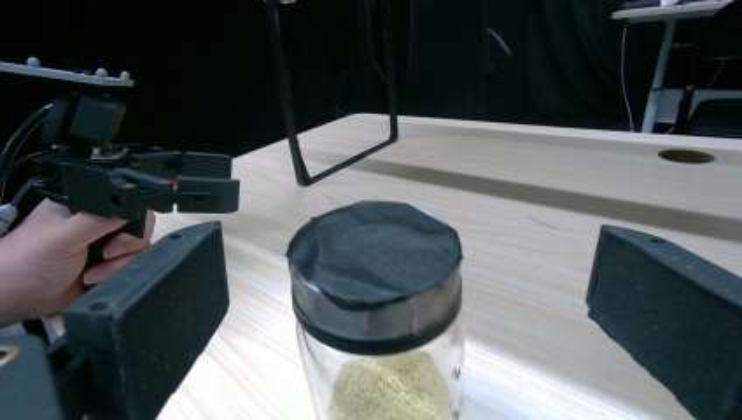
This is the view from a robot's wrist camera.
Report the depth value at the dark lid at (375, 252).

Looking through the camera, the dark lid at (375, 252) is about 11.6 cm away.

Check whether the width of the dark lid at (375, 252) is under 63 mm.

yes

